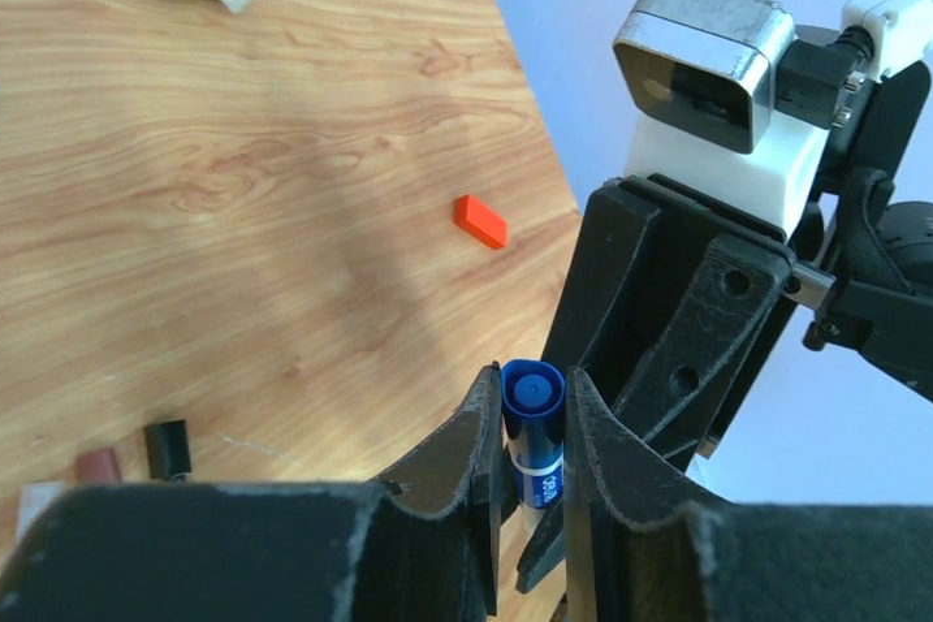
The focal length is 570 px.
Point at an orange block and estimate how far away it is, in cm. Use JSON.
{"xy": [480, 221], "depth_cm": 45.1}
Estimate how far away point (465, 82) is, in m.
0.502
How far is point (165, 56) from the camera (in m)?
0.279
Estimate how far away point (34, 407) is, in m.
0.207
